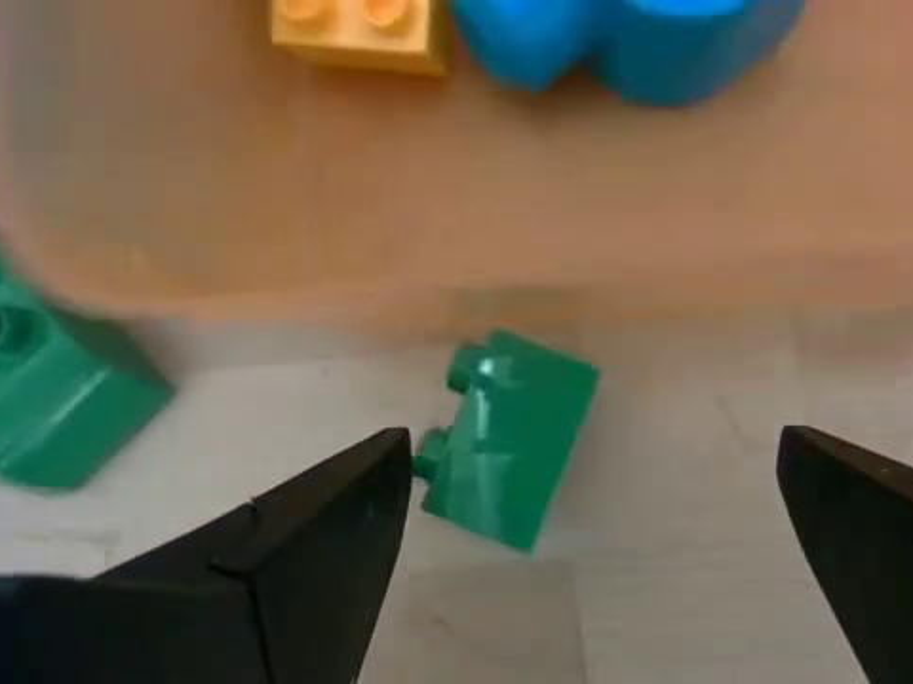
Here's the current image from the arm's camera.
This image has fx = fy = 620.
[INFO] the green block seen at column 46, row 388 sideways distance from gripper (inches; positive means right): -4.3
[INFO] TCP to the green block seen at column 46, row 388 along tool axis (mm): 16
